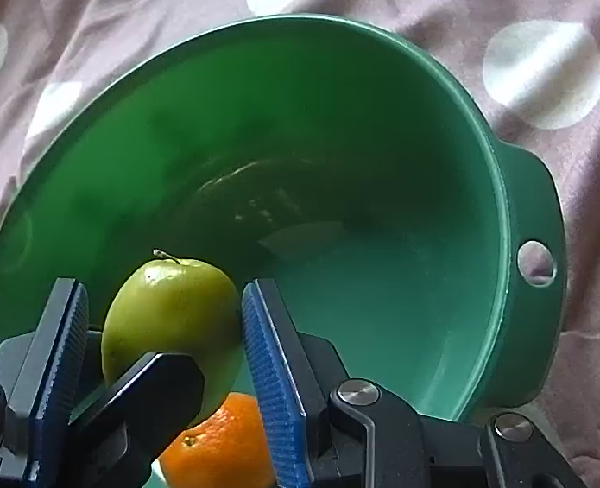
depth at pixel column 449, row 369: 18.2 centimetres
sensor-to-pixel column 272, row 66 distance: 21.5 centimetres
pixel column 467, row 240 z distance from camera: 18.4 centimetres
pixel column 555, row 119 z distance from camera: 21.8 centimetres
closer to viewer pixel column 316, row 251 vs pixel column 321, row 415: Pixel column 321, row 415
